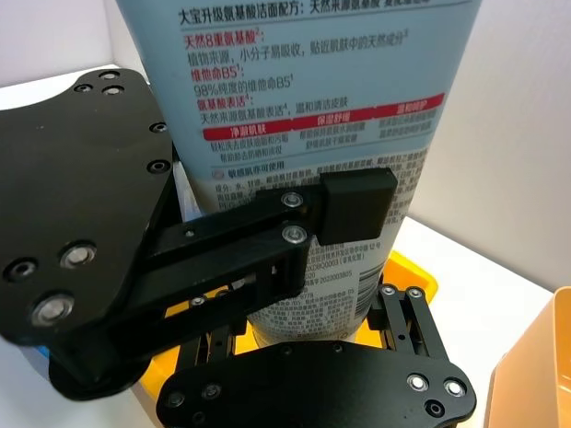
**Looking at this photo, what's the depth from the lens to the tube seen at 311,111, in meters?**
0.077

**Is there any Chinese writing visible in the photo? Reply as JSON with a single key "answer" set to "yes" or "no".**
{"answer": "yes"}

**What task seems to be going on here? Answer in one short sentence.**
The gripper seems to be picking up a tube from a yellow container or placing it there.

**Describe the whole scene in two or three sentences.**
Black gripper fingers with metal screws surround a light blue and white tube covered in printed text. Below the tube is a yellow container on a white surface, and part of an orange container shows at the right edge. A plain pale wall is in the background.

